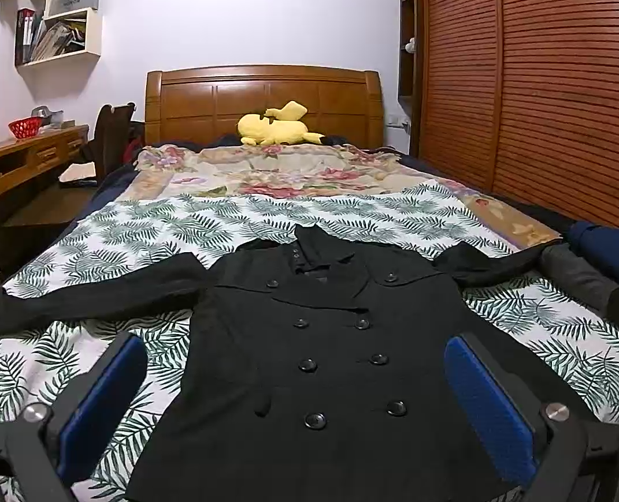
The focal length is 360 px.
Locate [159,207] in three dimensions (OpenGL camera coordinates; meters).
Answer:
(-0.461, 0.132, -1.022)

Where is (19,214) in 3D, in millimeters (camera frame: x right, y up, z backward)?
(-1288, 143, -1188)

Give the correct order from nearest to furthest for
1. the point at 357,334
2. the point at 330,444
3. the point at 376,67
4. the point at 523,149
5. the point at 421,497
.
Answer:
the point at 421,497 < the point at 330,444 < the point at 357,334 < the point at 523,149 < the point at 376,67

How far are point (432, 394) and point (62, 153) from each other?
2.040 meters

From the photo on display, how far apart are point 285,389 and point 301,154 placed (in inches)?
59.79

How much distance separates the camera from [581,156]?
0.834 metres

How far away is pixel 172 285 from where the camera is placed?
561mm

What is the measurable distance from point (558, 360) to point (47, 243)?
5.251ft

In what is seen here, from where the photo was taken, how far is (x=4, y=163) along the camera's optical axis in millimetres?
1075

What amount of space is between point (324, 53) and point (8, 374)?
2.271m

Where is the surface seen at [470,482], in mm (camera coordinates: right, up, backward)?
(153, -221, -258)

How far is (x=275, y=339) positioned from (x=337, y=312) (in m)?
0.121

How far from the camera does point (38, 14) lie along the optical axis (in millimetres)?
1318

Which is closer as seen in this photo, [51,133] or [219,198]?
[219,198]

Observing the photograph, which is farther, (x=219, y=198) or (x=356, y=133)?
(x=356, y=133)

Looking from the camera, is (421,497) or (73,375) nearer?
(421,497)

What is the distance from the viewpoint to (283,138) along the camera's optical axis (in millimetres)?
1860

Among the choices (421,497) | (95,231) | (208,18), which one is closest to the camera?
(421,497)

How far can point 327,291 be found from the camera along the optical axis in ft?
2.044

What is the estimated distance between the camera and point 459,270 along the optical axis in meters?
0.631

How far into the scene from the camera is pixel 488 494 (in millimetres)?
241

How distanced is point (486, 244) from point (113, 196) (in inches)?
49.18

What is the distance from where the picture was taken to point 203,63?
189.3cm
